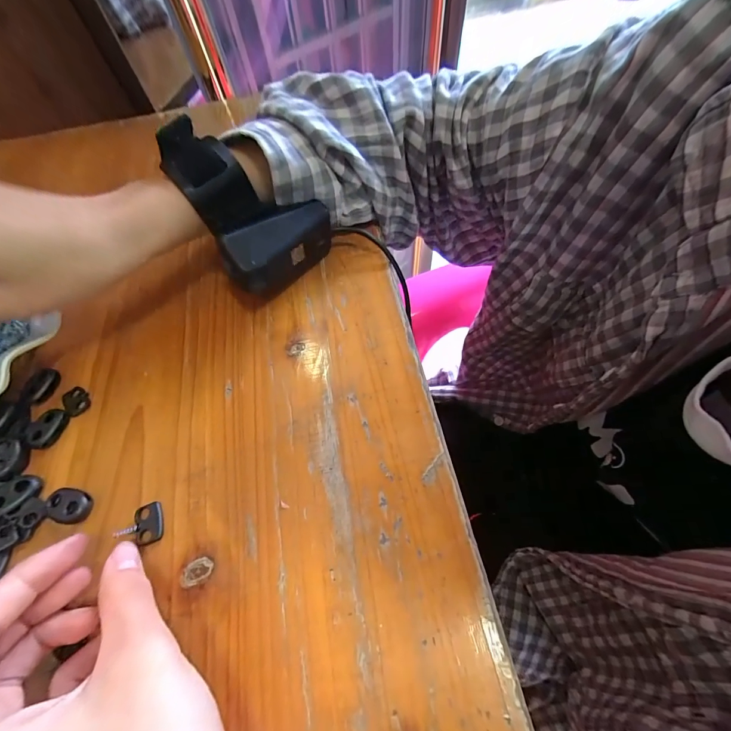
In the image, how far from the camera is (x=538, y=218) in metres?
0.230

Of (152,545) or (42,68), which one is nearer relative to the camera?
(152,545)

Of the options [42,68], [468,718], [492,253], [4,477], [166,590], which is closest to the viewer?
[468,718]

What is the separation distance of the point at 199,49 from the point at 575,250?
16.54 inches

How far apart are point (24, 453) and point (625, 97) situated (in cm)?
36.4

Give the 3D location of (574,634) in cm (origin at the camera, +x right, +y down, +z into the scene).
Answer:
(18.1, 23.3, 29.5)

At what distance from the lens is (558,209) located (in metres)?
0.226

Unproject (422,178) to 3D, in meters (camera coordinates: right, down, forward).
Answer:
(0.042, -0.138, 0.253)

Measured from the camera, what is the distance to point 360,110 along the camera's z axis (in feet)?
0.726

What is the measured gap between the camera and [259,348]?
0.683 ft

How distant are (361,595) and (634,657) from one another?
0.243 metres

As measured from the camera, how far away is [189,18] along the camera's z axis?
13.20 inches

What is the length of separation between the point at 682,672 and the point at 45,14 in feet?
2.487

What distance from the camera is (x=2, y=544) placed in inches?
6.34

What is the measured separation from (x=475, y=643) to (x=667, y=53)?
0.267 meters

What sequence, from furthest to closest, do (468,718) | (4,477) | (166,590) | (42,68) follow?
(42,68) > (4,477) > (166,590) > (468,718)

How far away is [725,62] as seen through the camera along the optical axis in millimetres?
141

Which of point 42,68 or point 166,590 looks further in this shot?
point 42,68

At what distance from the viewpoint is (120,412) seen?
19.6 cm

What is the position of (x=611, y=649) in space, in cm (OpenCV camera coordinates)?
(18.7, 21.6, 25.9)

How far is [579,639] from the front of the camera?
0.288 meters

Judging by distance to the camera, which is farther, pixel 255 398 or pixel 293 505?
pixel 255 398

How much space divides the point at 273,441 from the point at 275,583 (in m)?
0.064
